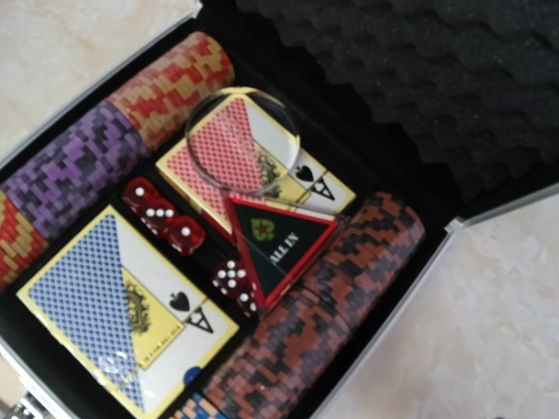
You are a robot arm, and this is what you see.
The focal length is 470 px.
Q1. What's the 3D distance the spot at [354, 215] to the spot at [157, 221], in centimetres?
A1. I get 10.4 centimetres.

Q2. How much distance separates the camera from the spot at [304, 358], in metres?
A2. Roughly 0.206 metres from the viewpoint.

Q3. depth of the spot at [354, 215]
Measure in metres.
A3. The spot at [354, 215] sits about 0.248 metres away.

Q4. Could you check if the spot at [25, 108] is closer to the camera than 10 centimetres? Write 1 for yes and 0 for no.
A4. 0

